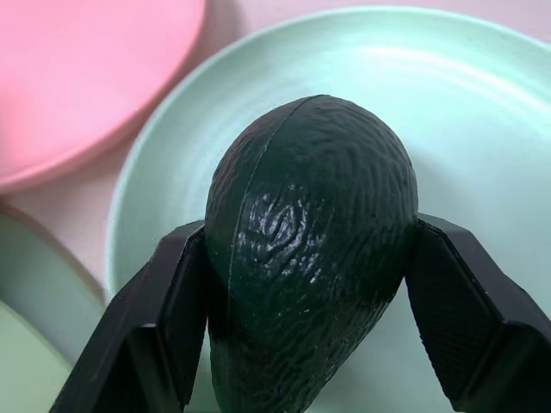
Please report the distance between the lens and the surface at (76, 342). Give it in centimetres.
12.0 cm
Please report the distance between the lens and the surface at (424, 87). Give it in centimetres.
15.9 cm
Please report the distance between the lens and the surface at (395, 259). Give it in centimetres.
7.8 cm
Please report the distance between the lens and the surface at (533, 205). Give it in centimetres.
13.3 cm
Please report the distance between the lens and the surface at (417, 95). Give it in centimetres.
15.8 cm
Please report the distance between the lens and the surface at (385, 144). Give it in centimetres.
8.4 cm
